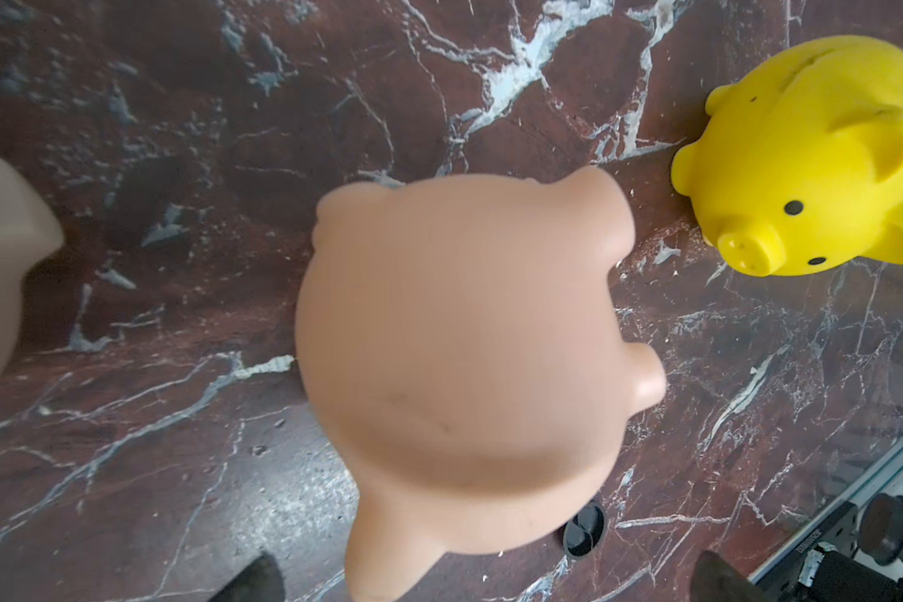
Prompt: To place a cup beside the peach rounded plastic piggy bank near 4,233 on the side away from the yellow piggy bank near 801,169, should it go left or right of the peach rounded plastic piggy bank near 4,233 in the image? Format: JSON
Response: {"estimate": "left"}

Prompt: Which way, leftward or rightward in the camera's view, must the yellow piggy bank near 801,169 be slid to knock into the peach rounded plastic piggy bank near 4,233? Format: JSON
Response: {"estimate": "leftward"}

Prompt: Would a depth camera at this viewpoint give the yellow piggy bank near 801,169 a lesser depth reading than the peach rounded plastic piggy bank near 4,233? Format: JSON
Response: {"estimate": "no"}

